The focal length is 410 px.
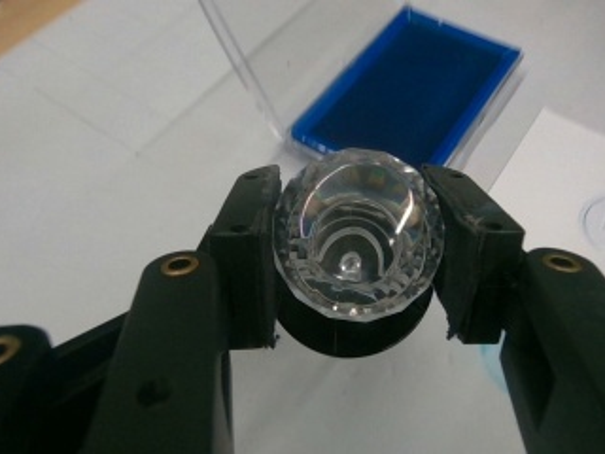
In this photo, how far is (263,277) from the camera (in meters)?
0.083

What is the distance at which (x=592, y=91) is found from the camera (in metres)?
0.246

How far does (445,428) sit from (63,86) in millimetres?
315

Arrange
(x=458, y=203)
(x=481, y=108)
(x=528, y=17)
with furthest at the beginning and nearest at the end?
(x=528, y=17), (x=481, y=108), (x=458, y=203)

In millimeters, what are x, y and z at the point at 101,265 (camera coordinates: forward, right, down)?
(222, -105, 20)

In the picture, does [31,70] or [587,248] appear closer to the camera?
[587,248]

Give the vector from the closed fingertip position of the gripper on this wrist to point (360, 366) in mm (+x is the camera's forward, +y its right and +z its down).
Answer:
(78, 14, 68)

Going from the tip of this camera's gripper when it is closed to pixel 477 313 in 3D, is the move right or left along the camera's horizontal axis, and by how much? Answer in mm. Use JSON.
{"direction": "right", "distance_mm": 24}

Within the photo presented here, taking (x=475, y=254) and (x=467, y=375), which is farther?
(x=467, y=375)

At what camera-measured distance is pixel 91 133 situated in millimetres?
268

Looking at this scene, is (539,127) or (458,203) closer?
(458,203)

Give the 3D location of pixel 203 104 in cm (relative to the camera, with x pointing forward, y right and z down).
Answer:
(27.1, -6.4, -7.9)

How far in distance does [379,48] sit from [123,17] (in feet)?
0.662

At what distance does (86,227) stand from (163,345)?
202mm

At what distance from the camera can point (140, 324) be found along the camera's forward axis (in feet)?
0.211

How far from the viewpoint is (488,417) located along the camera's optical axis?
0.170 metres

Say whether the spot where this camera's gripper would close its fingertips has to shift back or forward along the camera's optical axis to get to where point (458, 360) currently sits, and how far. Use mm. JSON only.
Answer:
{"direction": "forward", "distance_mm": 74}

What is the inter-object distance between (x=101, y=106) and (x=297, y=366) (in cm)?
21.4

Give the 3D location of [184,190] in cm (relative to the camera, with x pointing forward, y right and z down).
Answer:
(24.1, -6.7, -2.1)

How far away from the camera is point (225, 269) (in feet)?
0.268

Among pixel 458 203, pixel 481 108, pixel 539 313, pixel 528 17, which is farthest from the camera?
pixel 528 17

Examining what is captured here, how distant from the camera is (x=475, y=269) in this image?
79mm

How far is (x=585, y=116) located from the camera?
0.781ft

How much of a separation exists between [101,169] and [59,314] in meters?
0.089

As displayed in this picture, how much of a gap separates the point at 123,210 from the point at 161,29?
157mm

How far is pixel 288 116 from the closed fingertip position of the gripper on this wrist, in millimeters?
167

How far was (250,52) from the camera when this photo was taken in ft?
0.956
